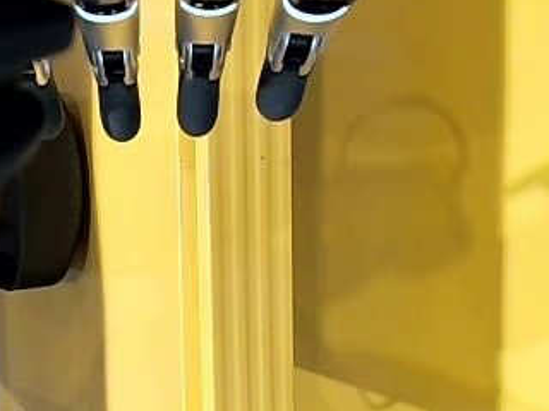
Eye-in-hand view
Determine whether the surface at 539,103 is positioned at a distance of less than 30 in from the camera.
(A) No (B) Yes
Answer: B
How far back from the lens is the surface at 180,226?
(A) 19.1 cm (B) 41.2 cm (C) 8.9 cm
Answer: A
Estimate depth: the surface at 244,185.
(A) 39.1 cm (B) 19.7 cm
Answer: B
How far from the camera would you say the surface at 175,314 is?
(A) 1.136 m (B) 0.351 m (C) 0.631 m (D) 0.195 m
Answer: D
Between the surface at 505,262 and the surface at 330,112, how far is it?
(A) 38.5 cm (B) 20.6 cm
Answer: B
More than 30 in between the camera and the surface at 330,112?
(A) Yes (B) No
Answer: B
